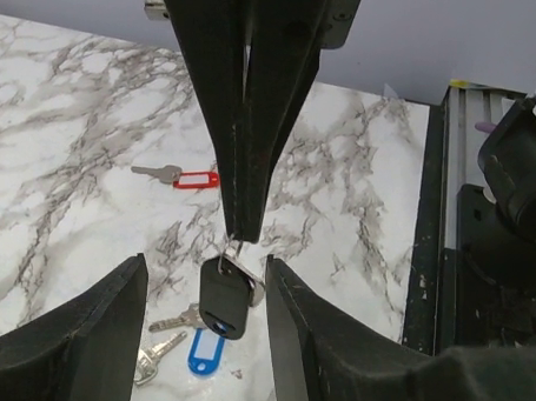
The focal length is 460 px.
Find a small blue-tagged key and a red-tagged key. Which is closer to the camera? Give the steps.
Small blue-tagged key: pixel (204, 356), depth ≈ 33.4 cm
Red-tagged key: pixel (191, 180), depth ≈ 46.6 cm
Comparison: 33.4 < 46.6
Answer: small blue-tagged key
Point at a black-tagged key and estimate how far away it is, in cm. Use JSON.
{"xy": [225, 300], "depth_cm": 17.5}
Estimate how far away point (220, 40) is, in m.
0.123
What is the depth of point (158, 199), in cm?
44.6
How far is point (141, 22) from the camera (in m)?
0.692
